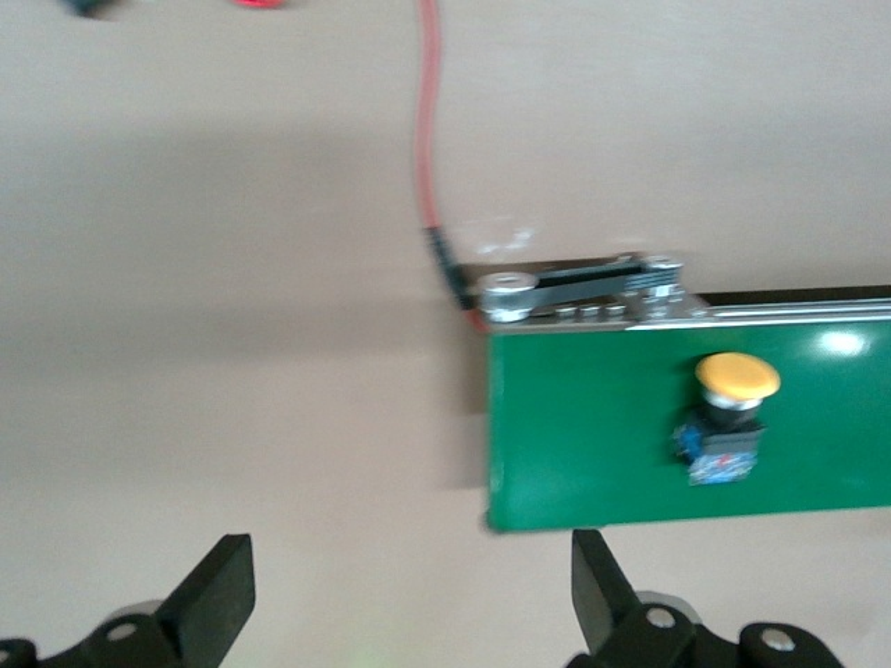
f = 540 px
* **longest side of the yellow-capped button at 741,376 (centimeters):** 4.8
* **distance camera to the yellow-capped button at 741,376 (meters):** 0.310
